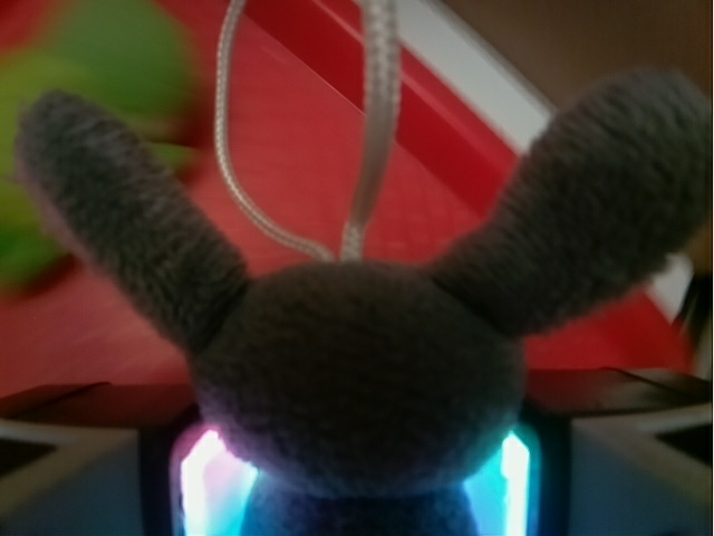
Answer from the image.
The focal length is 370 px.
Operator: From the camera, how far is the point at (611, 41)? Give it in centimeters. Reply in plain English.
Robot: The point at (611, 41) appears at a camera distance of 12.3 centimeters.
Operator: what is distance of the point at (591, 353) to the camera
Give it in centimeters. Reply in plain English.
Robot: Looking through the camera, the point at (591, 353) is about 13.9 centimeters away.
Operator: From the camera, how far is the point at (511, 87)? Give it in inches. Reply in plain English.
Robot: Seen from the camera, the point at (511, 87) lies at a depth of 6.0 inches.
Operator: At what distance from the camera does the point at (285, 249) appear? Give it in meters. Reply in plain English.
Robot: The camera sees the point at (285, 249) at a depth of 0.116 meters.
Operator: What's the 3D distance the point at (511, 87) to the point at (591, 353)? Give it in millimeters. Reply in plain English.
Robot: The estimated distance from the point at (591, 353) to the point at (511, 87) is 115 millimeters.
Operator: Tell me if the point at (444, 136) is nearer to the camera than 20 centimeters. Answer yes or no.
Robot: Yes.
